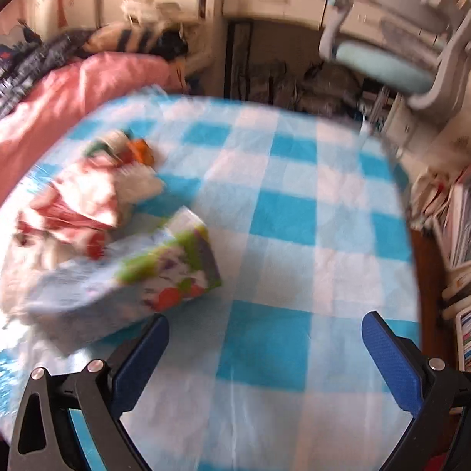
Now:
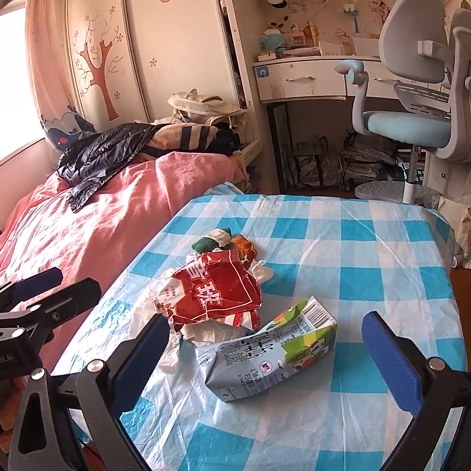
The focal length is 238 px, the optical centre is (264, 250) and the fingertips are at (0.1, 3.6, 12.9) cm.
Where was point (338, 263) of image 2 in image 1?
[258, 183]
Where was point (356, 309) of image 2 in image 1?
[272, 252]
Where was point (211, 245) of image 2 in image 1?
[99, 147]
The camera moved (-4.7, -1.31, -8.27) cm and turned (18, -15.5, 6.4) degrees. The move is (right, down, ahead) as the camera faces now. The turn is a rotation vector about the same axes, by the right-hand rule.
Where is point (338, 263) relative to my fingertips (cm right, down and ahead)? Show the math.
In image 1: (258, 183)
Lens distortion: too large to triangulate
Depth by eye ≈ 31.0 cm
Right of the camera ≈ 10.0 cm
Down from the camera ≈ 1.8 cm
Offset = (right, down, depth) - fingertips = (10.0, 1.8, 31.0) - (0.1, 3.6, 12.9) = (9.9, -1.8, 18.1) cm
Between the fingers? no
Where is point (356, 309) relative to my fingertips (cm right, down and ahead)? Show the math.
In image 1: (272, 252)
Lens distortion: too large to triangulate
Depth by eye ≈ 24.9 cm
Right of the camera ≈ 10.4 cm
Down from the camera ≈ 6.7 cm
Offset = (right, down, depth) - fingertips = (10.4, 6.7, 24.9) - (0.1, 3.6, 12.9) = (10.3, 3.1, 12.0) cm
Between the fingers? no
